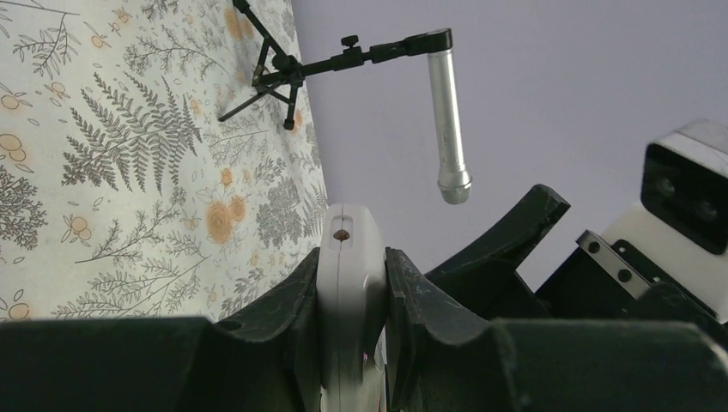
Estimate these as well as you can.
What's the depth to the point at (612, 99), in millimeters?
640 millimeters
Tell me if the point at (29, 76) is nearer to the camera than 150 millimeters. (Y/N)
N
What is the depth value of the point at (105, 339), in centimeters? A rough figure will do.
3 centimeters
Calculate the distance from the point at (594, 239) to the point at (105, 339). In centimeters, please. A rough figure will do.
21 centimeters
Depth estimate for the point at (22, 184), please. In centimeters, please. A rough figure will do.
21 centimeters
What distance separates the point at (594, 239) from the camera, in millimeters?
187 millimeters
